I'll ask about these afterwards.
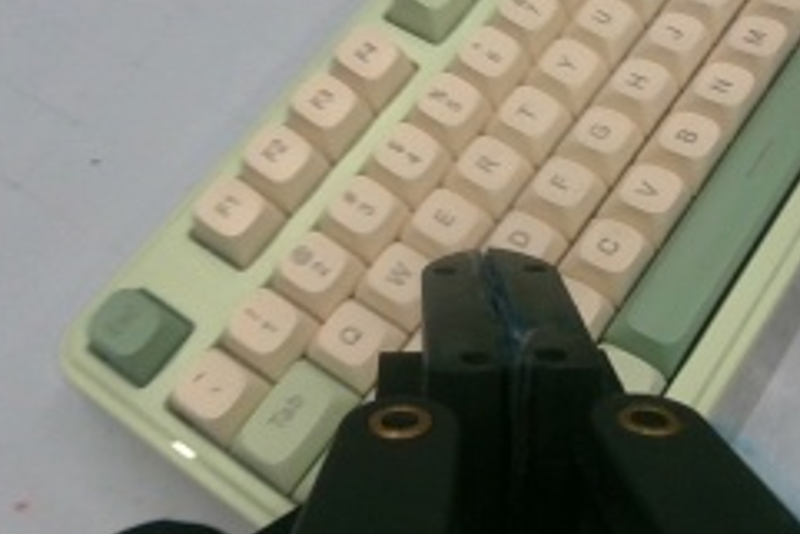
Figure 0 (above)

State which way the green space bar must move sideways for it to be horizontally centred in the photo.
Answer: Left
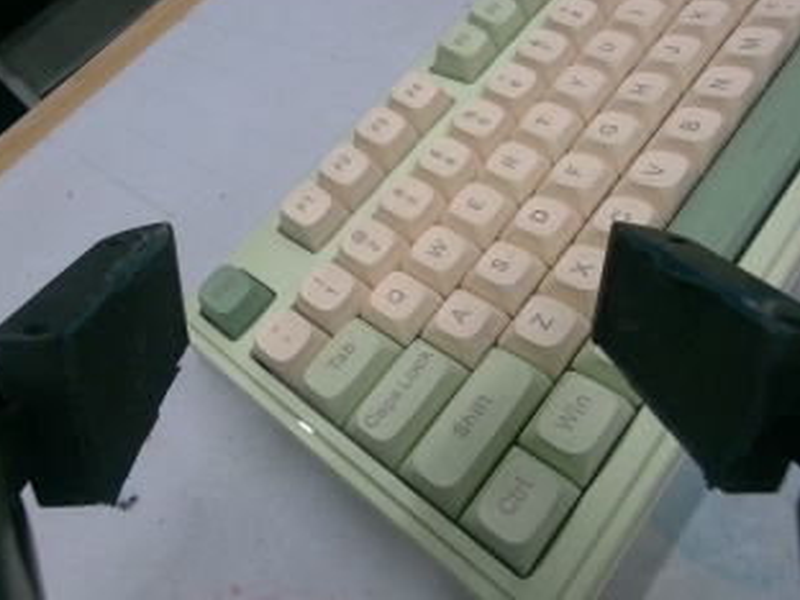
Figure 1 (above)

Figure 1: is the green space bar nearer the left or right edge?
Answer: Right
